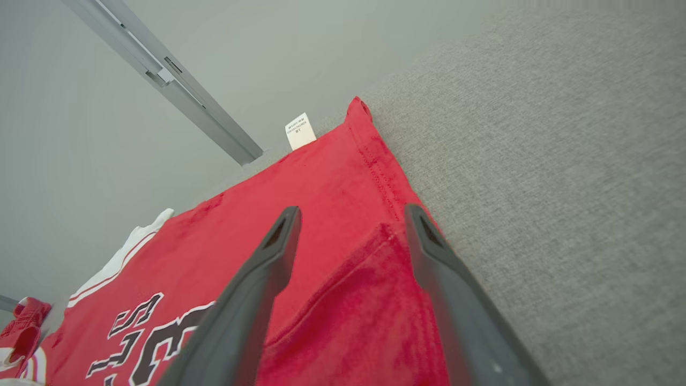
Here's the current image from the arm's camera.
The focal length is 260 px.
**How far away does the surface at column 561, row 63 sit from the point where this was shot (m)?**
approx. 0.166 m

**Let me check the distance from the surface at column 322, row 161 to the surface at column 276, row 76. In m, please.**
approx. 0.406 m

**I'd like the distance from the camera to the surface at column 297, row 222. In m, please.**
approx. 0.102 m

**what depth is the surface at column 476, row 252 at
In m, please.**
approx. 0.119 m

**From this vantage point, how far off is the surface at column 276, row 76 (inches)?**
approx. 21.5 in

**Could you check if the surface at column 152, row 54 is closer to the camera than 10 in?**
no

